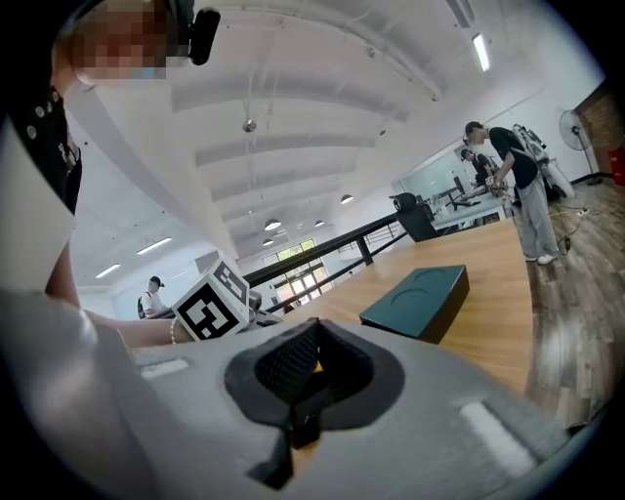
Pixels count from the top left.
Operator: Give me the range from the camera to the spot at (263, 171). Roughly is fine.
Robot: approx. 374 centimeters
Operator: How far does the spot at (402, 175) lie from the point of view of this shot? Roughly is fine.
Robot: approx. 467 centimeters
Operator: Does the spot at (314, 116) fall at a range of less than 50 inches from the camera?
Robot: nope
